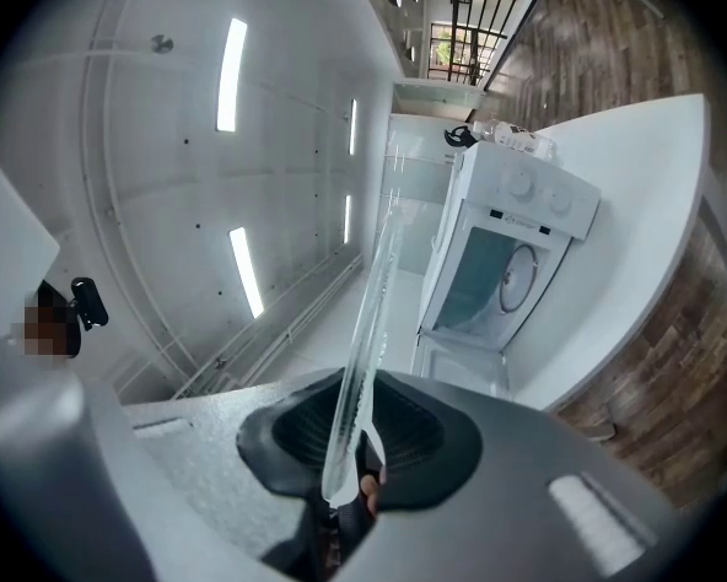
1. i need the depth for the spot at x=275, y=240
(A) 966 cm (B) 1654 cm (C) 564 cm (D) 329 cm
D
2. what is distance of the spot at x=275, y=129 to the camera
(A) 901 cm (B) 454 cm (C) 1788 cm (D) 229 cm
D
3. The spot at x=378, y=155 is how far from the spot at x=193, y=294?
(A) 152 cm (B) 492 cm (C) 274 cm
B
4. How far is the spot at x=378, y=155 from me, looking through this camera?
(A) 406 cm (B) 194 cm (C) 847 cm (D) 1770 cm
A
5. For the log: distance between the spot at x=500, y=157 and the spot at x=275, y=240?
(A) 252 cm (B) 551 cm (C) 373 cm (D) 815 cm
C
